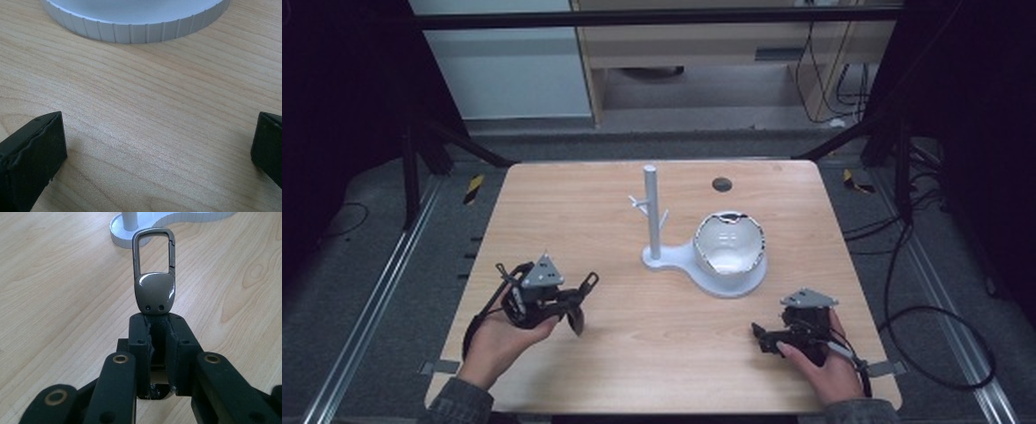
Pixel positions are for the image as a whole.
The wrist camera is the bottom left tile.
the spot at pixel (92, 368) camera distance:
195 millimeters.
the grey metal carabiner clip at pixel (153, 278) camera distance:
106 millimeters.
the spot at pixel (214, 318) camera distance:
215 millimeters.
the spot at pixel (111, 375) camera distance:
64 millimeters.
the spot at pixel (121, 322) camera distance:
216 millimeters.
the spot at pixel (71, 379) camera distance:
191 millimeters.
